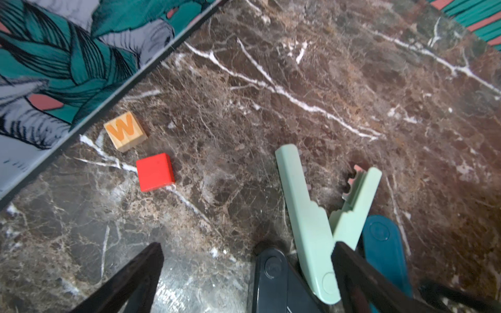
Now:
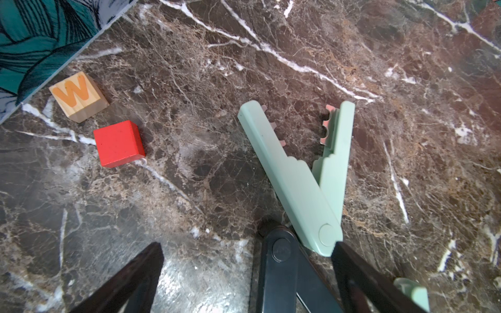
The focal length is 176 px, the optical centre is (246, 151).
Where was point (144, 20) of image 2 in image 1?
[179, 67]
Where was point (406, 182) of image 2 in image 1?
[408, 216]
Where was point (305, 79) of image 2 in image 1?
[314, 118]
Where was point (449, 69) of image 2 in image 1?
[450, 109]
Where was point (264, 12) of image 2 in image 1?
[279, 59]
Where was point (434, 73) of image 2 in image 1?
[435, 113]
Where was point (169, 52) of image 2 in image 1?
[198, 93]
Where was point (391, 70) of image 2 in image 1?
[393, 110]
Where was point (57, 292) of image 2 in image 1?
hidden
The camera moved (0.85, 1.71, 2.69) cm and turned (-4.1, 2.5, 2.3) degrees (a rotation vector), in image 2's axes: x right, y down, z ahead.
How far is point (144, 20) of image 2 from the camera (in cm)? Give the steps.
In image 1: (179, 67)
Lens distortion: small, but non-square pixels can throw off triangulation
Depth by eye ≈ 18.7 cm
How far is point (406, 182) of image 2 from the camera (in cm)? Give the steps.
In image 1: (408, 216)
Lens distortion: small
Corrected for the turn = (408, 216) rotated by (4.1, -2.5, -2.3) degrees = (393, 194)
Shift in x = 393 − 406 = -13 px
Pixels from centre = 393 − 246 = 147 px
Depth = (focal length × move right − pixels from centre × move ahead) ÷ shift = (176 × 0.85 − 147 × 2.69) ÷ (-13) = (149.6 − 395.43) ÷ (-13) = -245.83 ÷ (-13) = 18.9 cm
